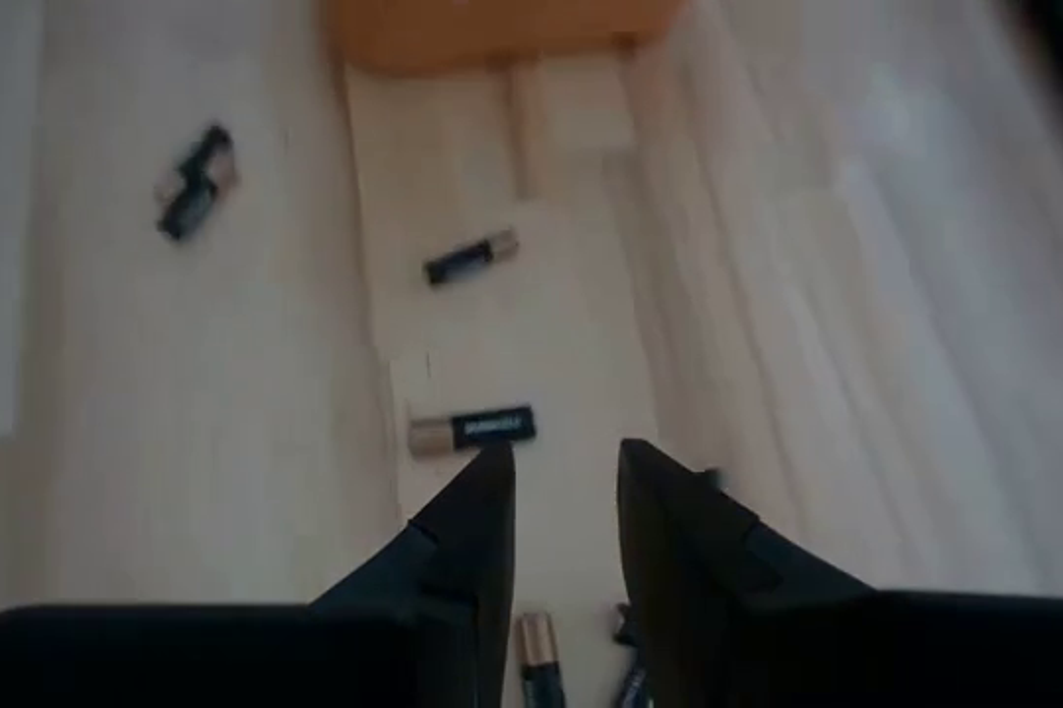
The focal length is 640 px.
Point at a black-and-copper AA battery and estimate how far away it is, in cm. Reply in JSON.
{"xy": [491, 248], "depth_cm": 27.4}
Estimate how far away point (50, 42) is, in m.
0.295
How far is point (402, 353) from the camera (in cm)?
26.3
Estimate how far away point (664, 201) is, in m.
0.300
